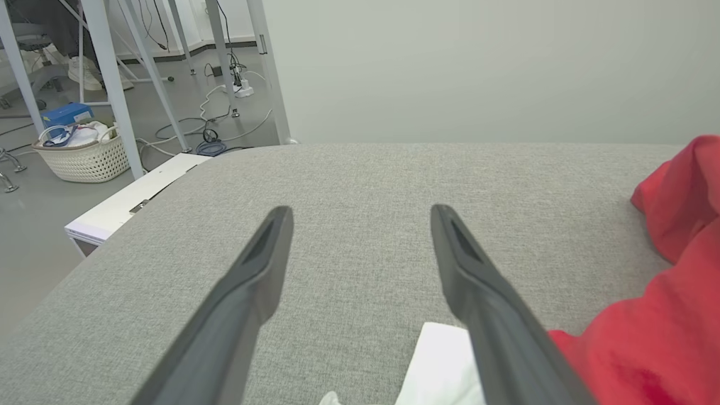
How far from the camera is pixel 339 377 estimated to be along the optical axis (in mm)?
194

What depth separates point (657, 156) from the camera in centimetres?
35.4

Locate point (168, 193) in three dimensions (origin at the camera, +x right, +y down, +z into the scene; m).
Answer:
(-0.229, -0.010, 0.402)

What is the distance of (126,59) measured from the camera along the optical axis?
2.482 metres

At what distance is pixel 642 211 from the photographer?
0.270 m

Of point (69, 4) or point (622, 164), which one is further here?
point (69, 4)

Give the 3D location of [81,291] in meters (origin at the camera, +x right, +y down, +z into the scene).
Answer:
(-0.233, 0.074, 0.276)

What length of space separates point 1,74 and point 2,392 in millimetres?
3101

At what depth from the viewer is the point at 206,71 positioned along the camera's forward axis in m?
2.345

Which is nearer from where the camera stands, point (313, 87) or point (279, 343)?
point (279, 343)

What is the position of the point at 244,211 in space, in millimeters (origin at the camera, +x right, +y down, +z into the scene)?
(-112, 9, 333)

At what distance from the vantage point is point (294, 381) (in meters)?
0.195

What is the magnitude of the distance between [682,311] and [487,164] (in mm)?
220

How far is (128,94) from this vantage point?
213.1 cm

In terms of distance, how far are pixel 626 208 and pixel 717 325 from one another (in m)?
0.156

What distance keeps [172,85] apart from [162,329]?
2408 millimetres

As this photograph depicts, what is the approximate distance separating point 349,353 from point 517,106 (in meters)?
0.558

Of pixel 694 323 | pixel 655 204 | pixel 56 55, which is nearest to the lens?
pixel 694 323

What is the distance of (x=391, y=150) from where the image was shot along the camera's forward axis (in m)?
0.418

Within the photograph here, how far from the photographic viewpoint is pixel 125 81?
2.170 metres

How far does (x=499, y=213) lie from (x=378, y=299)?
0.130 m

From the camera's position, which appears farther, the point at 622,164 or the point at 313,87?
the point at 313,87

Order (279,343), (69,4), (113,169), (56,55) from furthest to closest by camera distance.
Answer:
(56,55), (69,4), (113,169), (279,343)
